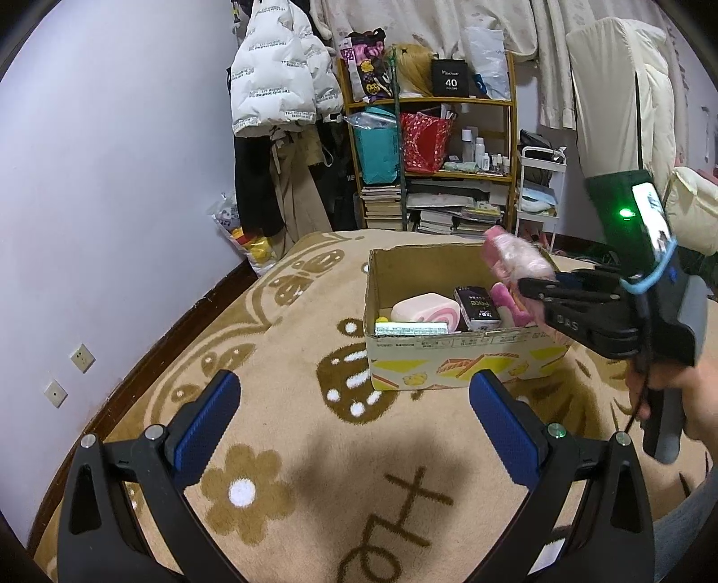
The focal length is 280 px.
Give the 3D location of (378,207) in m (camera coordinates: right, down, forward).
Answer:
(0.102, -0.374, 1.171)

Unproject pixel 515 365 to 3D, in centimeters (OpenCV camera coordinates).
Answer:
(18.2, 8.2, 26.8)

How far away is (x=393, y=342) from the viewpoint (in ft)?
0.825

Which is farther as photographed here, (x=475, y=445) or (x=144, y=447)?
(x=475, y=445)

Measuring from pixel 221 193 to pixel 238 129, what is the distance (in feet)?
1.608

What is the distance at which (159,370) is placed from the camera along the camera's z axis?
95.9cm

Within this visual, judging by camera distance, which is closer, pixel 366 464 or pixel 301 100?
pixel 366 464

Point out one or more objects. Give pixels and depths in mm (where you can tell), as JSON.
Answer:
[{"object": "open cardboard box", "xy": [449, 354], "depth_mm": 259}, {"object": "white cart", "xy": [541, 193], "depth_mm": 925}, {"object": "black tissue pack", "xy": [477, 308], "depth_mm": 318}, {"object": "wooden shelf", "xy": [473, 176], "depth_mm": 982}, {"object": "white puffer jacket", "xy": [278, 72], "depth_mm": 670}, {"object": "lilac wall", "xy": [112, 180]}]

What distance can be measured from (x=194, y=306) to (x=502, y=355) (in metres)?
1.267

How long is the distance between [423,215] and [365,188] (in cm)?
28.4

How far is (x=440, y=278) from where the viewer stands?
1.219 feet

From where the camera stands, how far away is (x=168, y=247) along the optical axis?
96.6cm

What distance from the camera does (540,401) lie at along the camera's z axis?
26.6cm

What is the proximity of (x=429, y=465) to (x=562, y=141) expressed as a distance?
1430 mm

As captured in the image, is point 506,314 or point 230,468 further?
point 506,314

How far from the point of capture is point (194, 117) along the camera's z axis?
89.2 cm

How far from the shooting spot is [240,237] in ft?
3.758

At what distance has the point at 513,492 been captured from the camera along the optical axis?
0.632 feet
